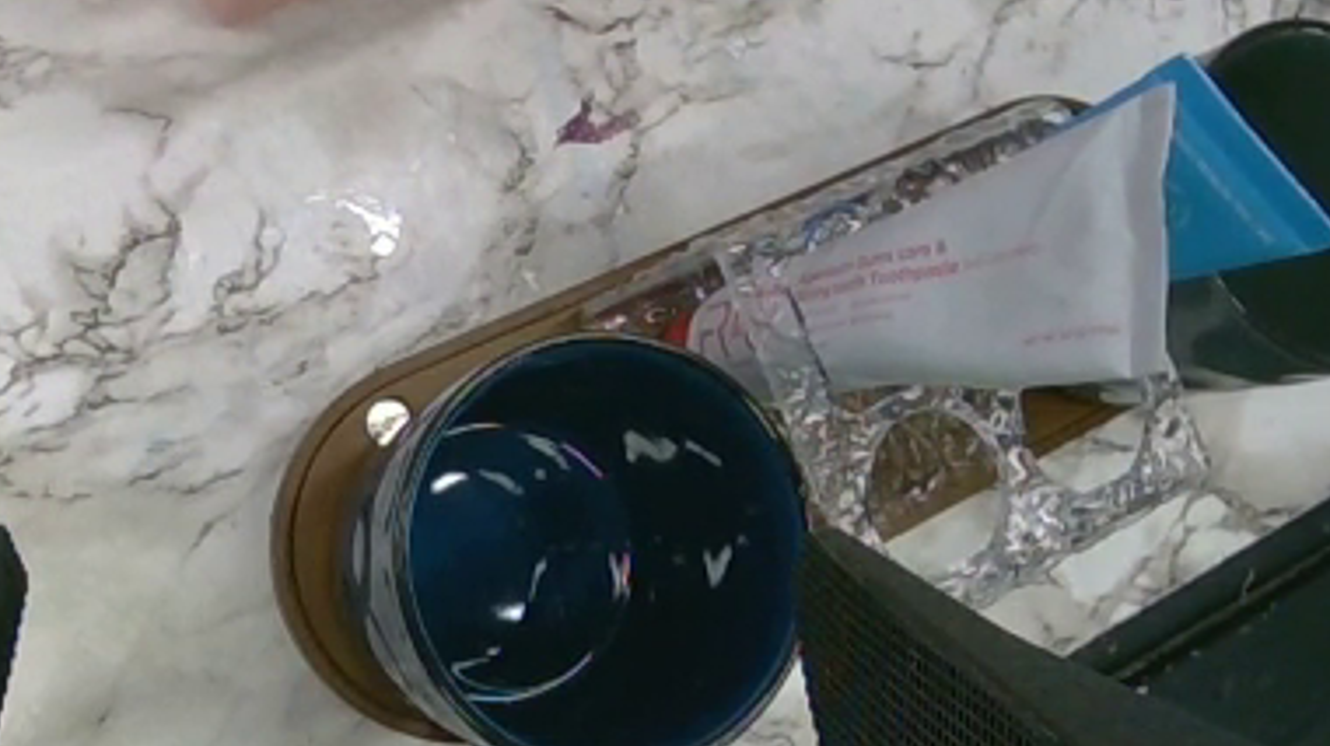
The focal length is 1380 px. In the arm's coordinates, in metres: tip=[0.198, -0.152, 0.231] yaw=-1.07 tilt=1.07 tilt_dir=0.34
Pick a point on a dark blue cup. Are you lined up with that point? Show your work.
Dark blue cup: at (575, 541)
Where the gripper would land if it went straight down: (199, 598)
Error right in the image ≈ 0.090 m
Error up in the image ≈ 0.014 m
Image right, in the arm's axes = (cos(yaw), sin(yaw)) = (cos(-1.07), sin(-1.07)) = (0.480, -0.877)
Image up, in the arm's axes = (-sin(yaw), cos(yaw)) = (0.877, 0.480)
Move = error right · image right + error up · image up = 0.090 · (0.480, -0.877) + 0.014 · (0.877, 0.480) = (0.055, -0.072) m
Goal = tip + move = (0.198, -0.152) + (0.055, -0.072) = (0.253, -0.224) m
Distance to move = √(0.055² + (-0.072)²) = 0.091 m
Lined up (within 0.02 m)? 0.091 ≥ 0.02, so no
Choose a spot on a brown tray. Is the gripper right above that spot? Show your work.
Brown tray: at (334, 457)
Where the gripper would land if it went straight down: (199, 598)
Error right in the image ≈ 0.030 m
Error up in the image ≈ 0.035 m
Image right, in the arm's axes = (cos(yaw), sin(yaw)) = (cos(-1.07), sin(-1.07)) = (0.480, -0.877)
Image up, in the arm's axes = (-sin(yaw), cos(yaw)) = (0.877, 0.480)
Move = error right · image right + error up · image up = 0.030 · (0.480, -0.877) + 0.035 · (0.877, 0.480) = (0.045, -0.010) m
Goal = tip + move = (0.198, -0.152) + (0.045, -0.010) = (0.243, -0.162) m
Distance to move = √(0.045² + (-0.010)²) = 0.046 m
Lined up (within 0.02 m)? 0.046 ≥ 0.02, so no
